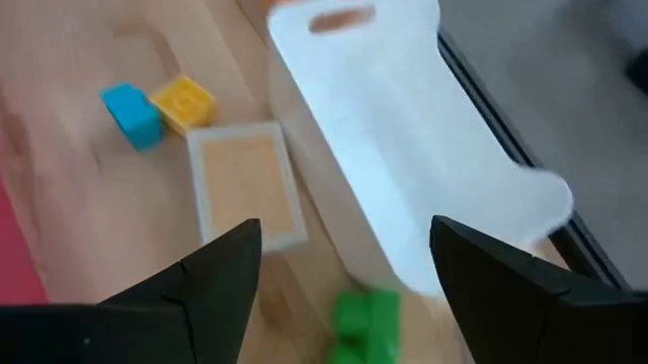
**Question:** Which side border of the image, right or left, has less space between it and the yellow brick at <183, 100>?
a: left
b: right
**Answer:** a

**Question:** If you had to point to where the yellow brick at <183, 100> isn't, would you point left or right of centre?
a: right
b: left
**Answer:** a

